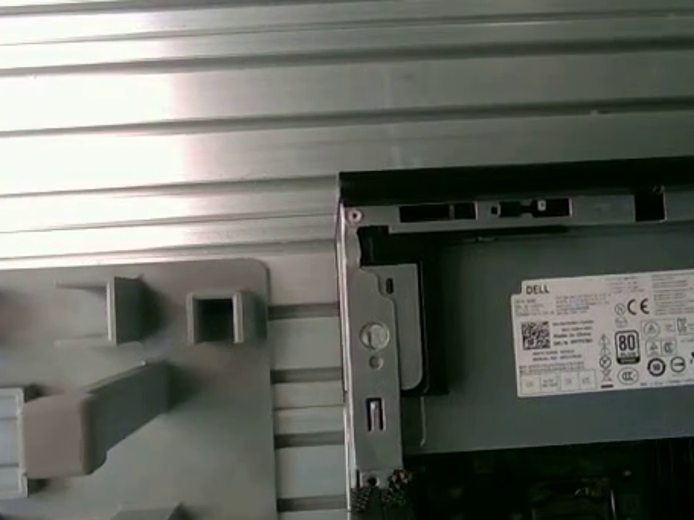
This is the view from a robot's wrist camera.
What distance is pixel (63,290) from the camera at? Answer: about 368 millimetres
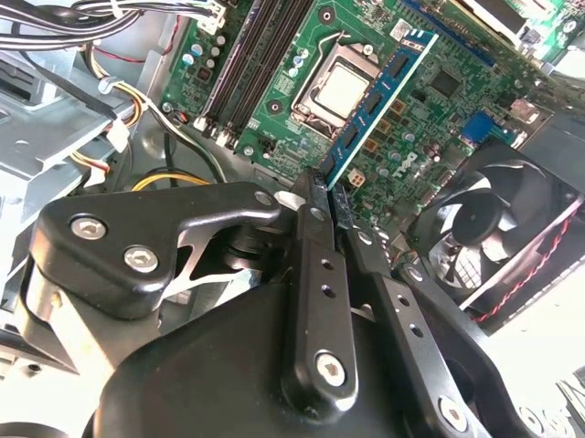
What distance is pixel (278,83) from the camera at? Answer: about 277 millimetres
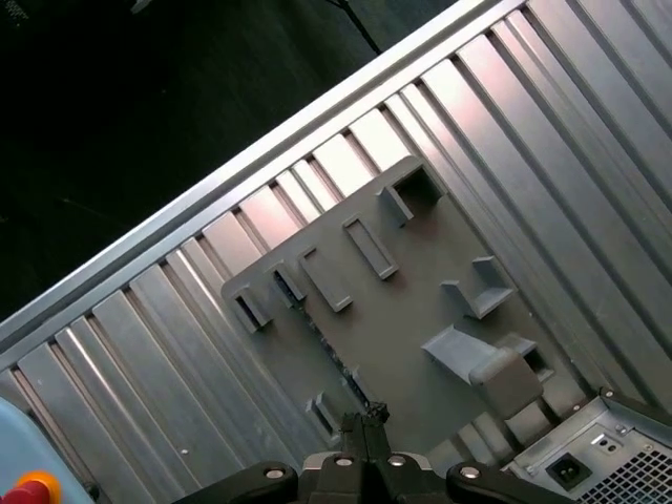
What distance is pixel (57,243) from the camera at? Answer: about 1202 millimetres
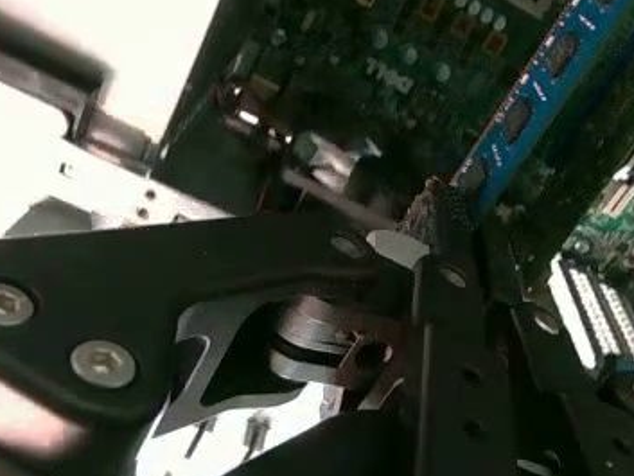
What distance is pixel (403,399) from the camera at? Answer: about 94 millimetres
